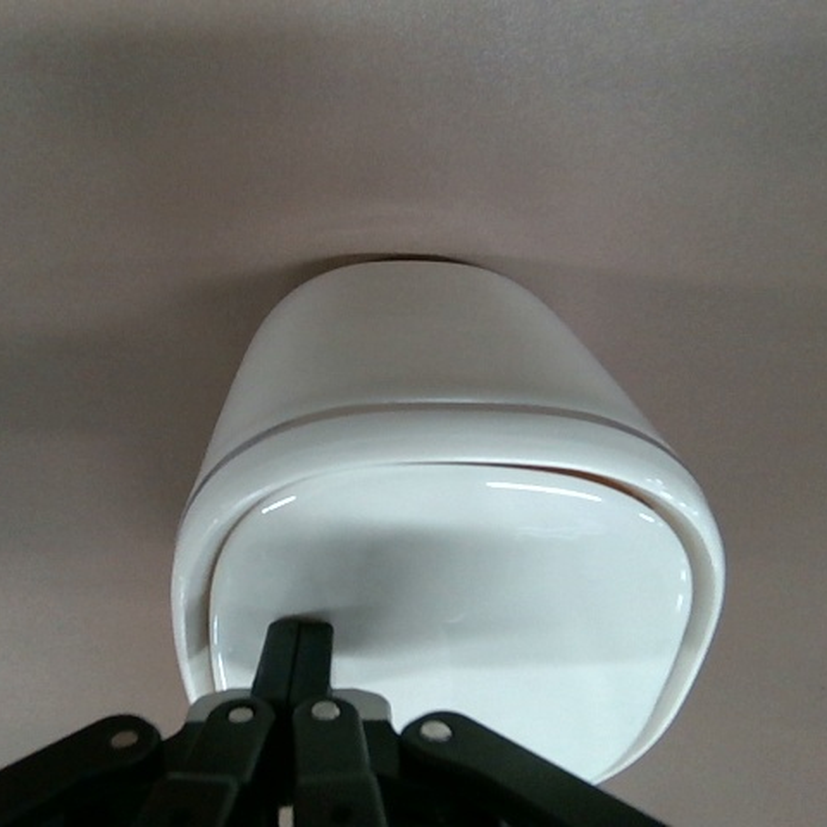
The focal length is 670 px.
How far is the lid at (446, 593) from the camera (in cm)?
15.9
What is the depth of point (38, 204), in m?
0.240
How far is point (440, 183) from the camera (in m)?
0.235
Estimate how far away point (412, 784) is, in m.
0.100
